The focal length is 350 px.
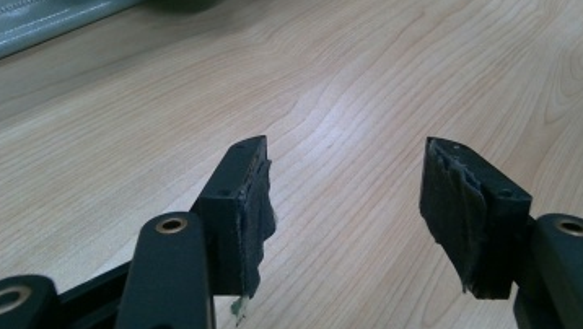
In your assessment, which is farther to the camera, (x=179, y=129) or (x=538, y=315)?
(x=179, y=129)

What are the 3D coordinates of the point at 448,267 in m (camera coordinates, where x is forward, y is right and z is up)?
(0.180, 0.082, -0.054)

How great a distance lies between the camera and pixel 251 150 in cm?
9.5

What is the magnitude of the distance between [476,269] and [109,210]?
5.92 inches

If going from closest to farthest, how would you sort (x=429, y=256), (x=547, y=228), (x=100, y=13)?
(x=547, y=228) < (x=429, y=256) < (x=100, y=13)

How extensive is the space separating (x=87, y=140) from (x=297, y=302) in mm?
127

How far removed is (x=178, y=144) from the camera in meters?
0.186

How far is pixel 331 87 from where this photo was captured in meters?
0.226

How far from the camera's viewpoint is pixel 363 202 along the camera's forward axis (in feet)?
0.621

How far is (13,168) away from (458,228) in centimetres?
18.4

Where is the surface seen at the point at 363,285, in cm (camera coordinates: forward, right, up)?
(16.7, 3.5, -5.8)

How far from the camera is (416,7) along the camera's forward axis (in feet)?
0.949

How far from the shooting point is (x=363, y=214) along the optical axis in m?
0.186

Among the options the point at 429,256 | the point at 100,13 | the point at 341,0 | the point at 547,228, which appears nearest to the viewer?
the point at 547,228

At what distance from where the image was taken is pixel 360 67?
9.46 inches

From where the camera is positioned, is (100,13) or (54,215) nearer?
(54,215)

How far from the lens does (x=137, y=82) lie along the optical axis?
20.0 cm

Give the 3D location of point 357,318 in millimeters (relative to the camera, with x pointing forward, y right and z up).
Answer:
(159, 30, -70)

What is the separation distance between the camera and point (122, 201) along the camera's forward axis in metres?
0.166

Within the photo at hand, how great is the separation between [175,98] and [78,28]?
2.90 inches

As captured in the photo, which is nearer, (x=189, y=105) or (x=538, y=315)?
(x=538, y=315)

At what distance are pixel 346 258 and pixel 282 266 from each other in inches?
1.25

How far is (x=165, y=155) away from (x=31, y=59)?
0.301ft
